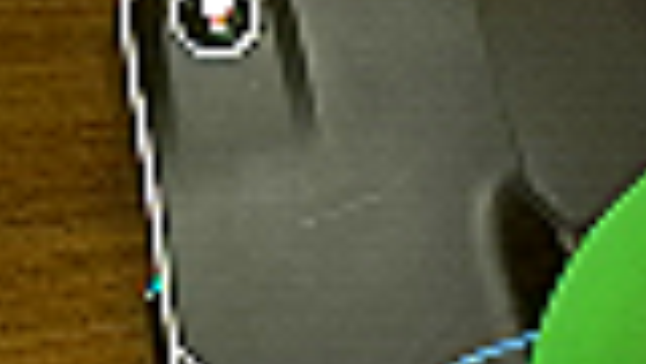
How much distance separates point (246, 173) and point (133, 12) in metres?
0.125

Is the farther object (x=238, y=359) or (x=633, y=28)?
(x=633, y=28)

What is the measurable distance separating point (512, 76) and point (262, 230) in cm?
21.7

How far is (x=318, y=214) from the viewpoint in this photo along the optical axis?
0.444 meters

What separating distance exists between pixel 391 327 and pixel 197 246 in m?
0.121

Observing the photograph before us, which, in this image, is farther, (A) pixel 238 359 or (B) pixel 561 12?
(B) pixel 561 12

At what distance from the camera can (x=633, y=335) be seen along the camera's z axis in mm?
116

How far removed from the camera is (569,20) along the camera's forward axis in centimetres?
53.9

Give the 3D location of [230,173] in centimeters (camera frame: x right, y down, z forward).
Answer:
(-5.3, -0.5, 44.6)

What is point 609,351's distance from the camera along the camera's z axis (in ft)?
0.398

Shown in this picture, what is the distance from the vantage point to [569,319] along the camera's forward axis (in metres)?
0.140

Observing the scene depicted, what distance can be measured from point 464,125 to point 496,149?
26mm

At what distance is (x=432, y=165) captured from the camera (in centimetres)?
45.8

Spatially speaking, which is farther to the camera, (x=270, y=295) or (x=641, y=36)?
(x=641, y=36)

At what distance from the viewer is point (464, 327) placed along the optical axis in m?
0.432

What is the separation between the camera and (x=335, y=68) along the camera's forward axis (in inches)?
18.45

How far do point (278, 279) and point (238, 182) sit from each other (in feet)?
0.205

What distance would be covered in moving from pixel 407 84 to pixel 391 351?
168mm

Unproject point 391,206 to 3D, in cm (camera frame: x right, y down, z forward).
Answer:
(4.3, 1.5, 44.8)

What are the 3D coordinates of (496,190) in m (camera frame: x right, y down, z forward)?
(0.111, 0.005, 0.456)

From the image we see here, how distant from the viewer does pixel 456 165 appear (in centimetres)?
45.9
